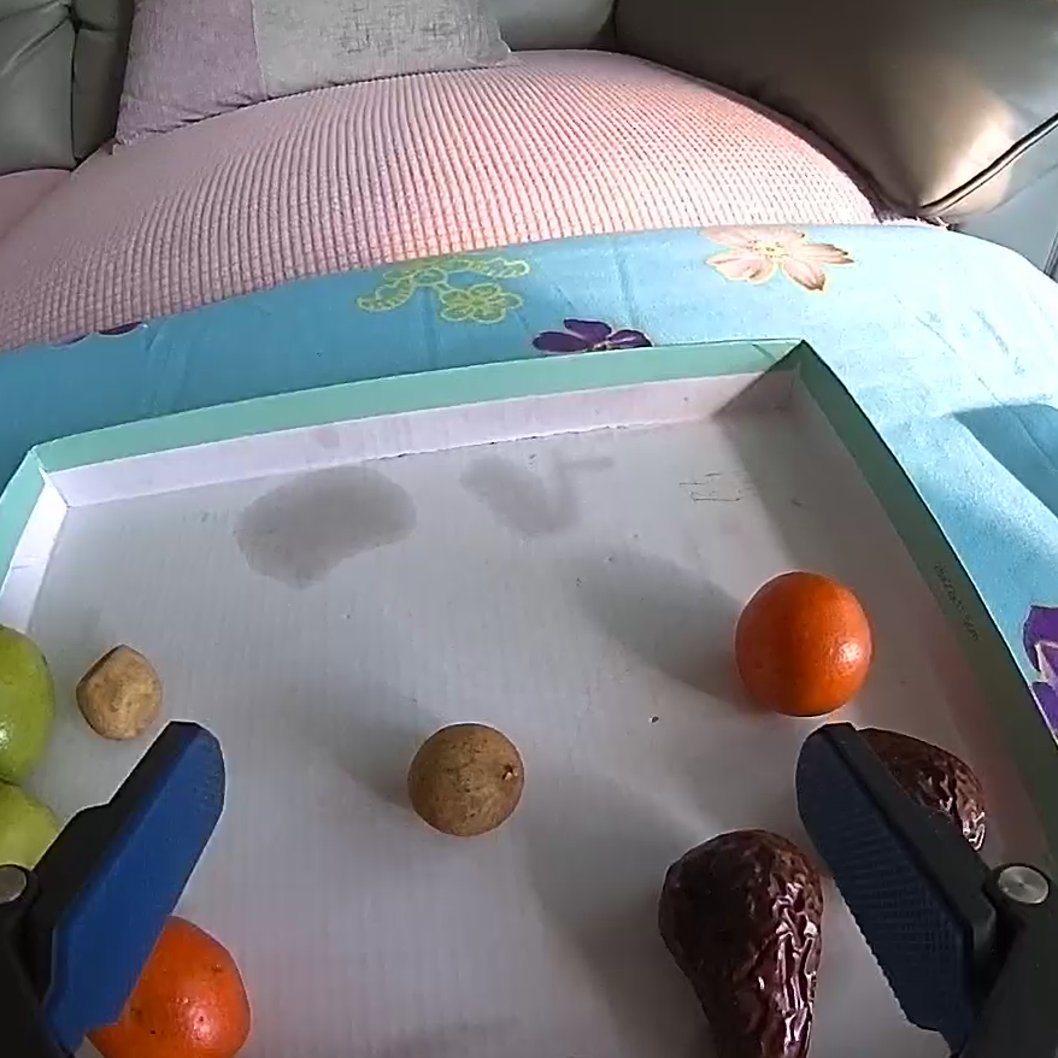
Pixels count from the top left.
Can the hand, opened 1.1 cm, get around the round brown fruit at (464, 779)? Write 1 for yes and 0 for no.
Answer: 0
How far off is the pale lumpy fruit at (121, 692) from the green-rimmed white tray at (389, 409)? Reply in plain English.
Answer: Around 13 cm, point to point.
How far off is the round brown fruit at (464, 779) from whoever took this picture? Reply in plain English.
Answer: 15 cm, roughly.
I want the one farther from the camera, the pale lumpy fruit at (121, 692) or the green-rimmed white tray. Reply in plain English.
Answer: I think the green-rimmed white tray.
